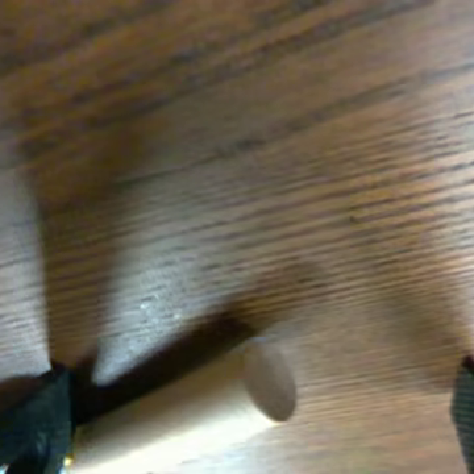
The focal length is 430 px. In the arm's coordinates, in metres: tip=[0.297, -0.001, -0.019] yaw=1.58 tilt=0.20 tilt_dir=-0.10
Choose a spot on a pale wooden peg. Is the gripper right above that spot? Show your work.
Pale wooden peg: pixel (190, 407)
Spot straight below the gripper: (263, 389)
Error right in the picture ≈ -0.013 m
Error up in the picture ≈ 0.015 m, after correcting for the viewing angle (in raw pixels, the point is below the landing spot)
Picture right, in the arm's axes = (cos(yaw), sin(yaw)) = (cos(1.58), sin(1.58)) = (-0.009, 1.000)
Picture up, in the arm's axes = (-sin(yaw), cos(yaw)) = (-1.000, -0.009)
Move = error right · picture right + error up · picture up = -0.013 · (-0.009, 1.000) + 0.015 · (-1.000, -0.009) = (-0.015, -0.013) m
Target = tip + move = (0.297, -0.001) + (-0.015, -0.013) = (0.282, -0.014) m
Distance to move = √((-0.015)² + (-0.013)²) = 0.01985 m
Lined up (within 0.02 m)? 0.01985 < 0.02, so yes
